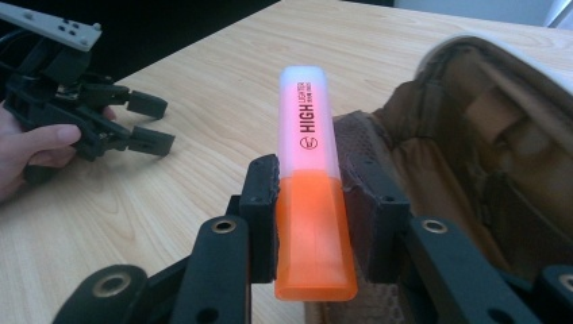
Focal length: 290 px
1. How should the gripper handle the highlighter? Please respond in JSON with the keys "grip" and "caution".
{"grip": "Hold it firmly but gently around the middle of its length.", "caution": "Avoid squeezing hard enough to crack the plastic or pulling the cap off."}
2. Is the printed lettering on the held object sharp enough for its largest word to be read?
Yes, it is legible.
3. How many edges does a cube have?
A cube has twelve edges.
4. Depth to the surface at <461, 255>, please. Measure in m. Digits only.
0.058
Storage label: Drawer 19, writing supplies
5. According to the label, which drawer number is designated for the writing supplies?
Drawer 19
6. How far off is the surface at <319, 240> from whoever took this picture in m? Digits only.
0.079
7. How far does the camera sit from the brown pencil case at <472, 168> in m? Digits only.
0.185
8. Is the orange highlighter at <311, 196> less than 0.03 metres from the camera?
no
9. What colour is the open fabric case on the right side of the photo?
The open fabric case is brown.
